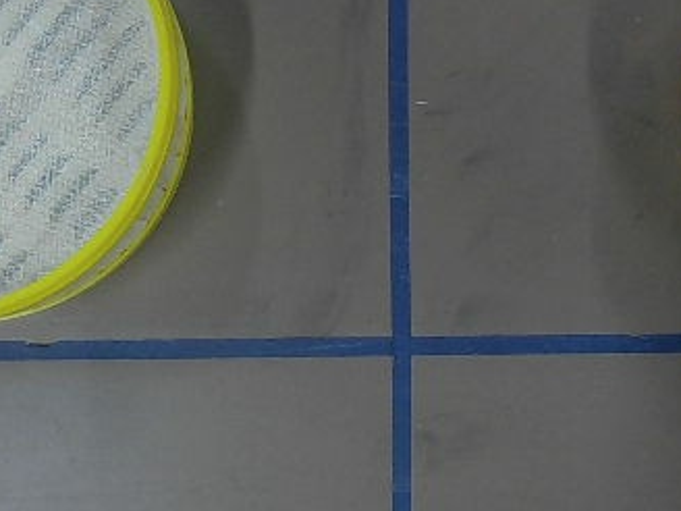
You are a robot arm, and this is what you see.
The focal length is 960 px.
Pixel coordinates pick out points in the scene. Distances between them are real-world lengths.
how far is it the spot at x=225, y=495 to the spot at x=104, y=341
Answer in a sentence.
The distance is about 99 mm.
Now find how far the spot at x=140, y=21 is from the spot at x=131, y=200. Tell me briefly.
~90 mm
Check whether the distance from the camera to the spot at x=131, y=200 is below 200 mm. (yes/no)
No
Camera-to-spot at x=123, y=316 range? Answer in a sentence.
The camera is 489 mm from the spot at x=123, y=316.
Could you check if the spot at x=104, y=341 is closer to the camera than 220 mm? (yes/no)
No
